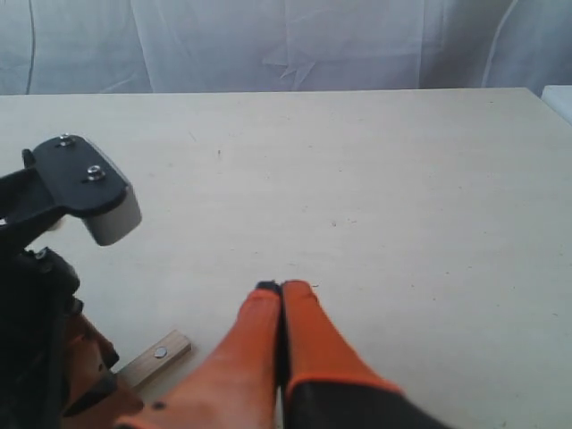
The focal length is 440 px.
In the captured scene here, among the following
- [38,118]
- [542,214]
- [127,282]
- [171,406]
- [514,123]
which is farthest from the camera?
[38,118]

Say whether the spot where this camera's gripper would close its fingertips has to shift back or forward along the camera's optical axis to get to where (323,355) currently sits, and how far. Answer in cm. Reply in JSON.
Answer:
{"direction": "back", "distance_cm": 4.0}

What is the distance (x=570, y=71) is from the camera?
2.373 feet

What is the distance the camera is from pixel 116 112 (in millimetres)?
622

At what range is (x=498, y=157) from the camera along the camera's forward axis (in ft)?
1.635

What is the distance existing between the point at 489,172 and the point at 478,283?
0.555 ft

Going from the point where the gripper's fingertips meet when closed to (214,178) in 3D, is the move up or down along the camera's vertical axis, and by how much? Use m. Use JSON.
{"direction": "up", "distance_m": 0.051}

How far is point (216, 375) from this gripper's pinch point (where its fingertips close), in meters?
0.049

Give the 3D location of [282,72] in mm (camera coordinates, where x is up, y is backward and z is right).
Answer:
(213, -763, -3)

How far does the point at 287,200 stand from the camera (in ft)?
1.457

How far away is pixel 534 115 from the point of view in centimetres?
57.8

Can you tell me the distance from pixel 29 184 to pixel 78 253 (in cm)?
25.1

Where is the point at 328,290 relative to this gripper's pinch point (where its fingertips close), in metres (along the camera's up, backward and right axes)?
(-0.043, -0.227, 0.035)

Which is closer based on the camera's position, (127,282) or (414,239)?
(127,282)

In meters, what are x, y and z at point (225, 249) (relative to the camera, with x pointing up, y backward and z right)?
(-0.047, -0.389, -0.052)

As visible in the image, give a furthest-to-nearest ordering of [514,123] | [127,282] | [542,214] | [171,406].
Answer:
[514,123] → [542,214] → [127,282] → [171,406]

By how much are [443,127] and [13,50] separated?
73.6 cm

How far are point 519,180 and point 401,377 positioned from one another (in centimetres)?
27.7

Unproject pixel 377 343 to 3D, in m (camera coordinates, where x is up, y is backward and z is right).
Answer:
(-0.103, -0.308, 0.065)

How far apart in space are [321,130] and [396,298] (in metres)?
0.281

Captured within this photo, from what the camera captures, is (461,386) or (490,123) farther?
(490,123)

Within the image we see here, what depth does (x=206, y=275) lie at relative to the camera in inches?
14.33

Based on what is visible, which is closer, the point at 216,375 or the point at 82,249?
the point at 216,375

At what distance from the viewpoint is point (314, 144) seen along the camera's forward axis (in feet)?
1.758

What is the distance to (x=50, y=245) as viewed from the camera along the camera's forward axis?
1.309 ft

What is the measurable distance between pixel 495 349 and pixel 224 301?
0.640 ft

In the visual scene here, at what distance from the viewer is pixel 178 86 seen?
2.610 feet
